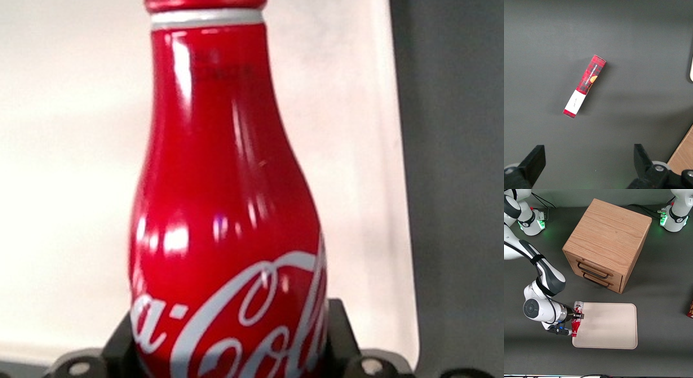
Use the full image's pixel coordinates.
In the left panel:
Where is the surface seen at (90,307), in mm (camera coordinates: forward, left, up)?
(315, 100, -73)

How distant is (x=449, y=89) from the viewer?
212mm

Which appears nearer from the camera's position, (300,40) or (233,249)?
(233,249)

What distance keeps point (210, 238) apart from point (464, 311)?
0.591 feet

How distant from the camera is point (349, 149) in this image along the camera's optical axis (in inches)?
9.20

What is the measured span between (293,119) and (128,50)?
0.308ft

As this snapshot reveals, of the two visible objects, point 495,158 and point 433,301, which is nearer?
point 495,158

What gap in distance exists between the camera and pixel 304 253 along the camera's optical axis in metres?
0.11

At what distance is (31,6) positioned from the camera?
26.6 centimetres

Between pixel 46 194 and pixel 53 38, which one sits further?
pixel 46 194

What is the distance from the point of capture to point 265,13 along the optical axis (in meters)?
0.23

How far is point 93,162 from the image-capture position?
11.12 inches

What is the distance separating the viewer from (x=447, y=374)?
0.10m

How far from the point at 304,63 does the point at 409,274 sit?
0.372 ft

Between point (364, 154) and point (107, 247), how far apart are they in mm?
160

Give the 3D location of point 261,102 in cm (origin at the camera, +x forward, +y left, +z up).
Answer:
(10.9, -0.2, 1.9)

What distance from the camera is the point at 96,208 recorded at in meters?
0.29
